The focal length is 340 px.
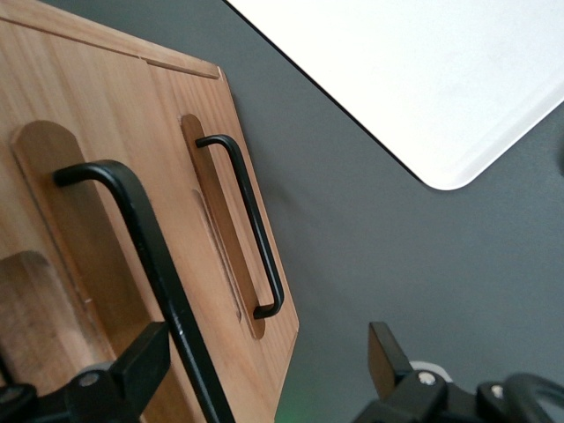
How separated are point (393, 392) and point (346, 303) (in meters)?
0.360

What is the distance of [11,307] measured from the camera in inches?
4.91

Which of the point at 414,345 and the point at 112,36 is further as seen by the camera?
the point at 414,345

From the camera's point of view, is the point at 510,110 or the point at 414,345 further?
the point at 414,345

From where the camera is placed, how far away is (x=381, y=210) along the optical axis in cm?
39.6

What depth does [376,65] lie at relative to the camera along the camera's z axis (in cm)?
35.2

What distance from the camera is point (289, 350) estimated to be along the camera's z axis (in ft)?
1.319

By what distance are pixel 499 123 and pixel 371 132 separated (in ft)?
0.417

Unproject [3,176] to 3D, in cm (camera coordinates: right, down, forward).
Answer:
(-10.9, -1.4, 13.0)

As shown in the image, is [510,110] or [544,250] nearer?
[510,110]

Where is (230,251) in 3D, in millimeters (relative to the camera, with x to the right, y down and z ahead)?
(-49, 35, 299)

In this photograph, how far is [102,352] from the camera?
0.153m

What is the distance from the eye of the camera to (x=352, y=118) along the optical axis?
37.4 centimetres

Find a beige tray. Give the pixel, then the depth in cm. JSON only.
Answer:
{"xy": [423, 79], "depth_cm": 34.6}

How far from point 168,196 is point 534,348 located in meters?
0.450

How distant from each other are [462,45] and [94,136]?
0.337 metres

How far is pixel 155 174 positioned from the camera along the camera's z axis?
0.725ft

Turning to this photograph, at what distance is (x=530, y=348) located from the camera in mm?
404
